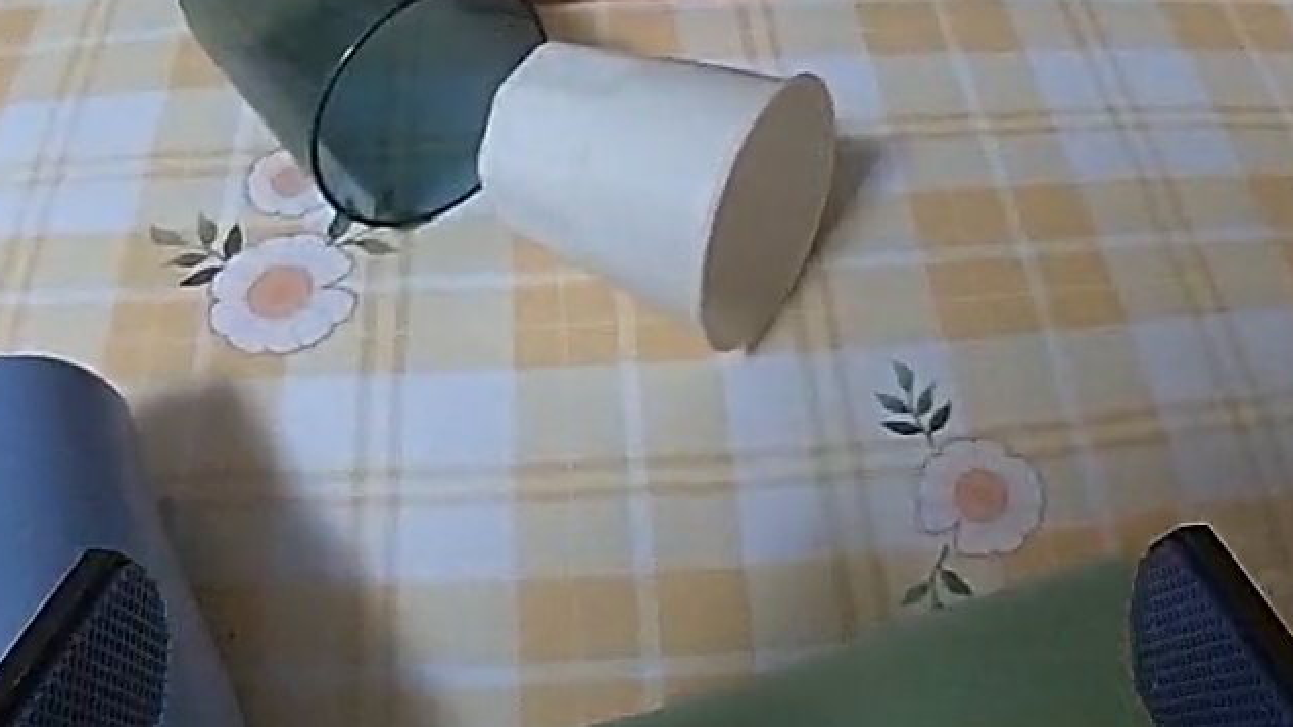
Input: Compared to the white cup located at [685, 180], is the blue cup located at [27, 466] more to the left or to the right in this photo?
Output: left
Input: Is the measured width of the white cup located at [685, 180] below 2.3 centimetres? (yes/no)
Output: no
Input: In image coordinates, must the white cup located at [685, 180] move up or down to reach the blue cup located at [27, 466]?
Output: down
